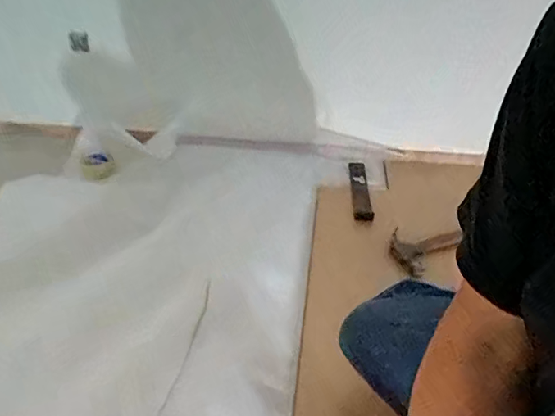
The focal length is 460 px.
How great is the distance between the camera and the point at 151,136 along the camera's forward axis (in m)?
1.613

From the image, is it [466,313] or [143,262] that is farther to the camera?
[143,262]

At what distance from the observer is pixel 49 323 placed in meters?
1.089

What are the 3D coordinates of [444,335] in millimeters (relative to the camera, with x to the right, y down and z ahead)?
(159, 121, 442)

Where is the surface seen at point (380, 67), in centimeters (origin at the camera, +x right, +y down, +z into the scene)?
(36.4, -49.6, 163.3)

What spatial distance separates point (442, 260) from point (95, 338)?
884 millimetres

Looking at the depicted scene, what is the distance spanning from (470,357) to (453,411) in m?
0.050

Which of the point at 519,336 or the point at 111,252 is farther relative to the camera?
the point at 111,252

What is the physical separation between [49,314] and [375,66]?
1.272 meters

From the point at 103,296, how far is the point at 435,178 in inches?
42.17

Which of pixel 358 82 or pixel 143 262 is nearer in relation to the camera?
pixel 143 262

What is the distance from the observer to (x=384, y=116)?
5.393ft

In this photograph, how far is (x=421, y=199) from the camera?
4.830 ft

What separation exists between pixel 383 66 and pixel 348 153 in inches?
14.47

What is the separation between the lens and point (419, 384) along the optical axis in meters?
0.450

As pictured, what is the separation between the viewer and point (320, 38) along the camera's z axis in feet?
4.501

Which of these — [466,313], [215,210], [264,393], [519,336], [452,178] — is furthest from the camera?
[452,178]

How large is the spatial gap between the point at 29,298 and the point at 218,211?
0.545m

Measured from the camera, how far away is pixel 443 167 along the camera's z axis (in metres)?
1.541

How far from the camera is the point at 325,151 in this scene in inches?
59.10

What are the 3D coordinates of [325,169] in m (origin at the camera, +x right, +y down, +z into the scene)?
(0.153, -0.123, 1.462)

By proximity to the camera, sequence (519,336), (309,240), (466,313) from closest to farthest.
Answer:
1. (519,336)
2. (466,313)
3. (309,240)

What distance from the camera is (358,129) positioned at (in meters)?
1.608
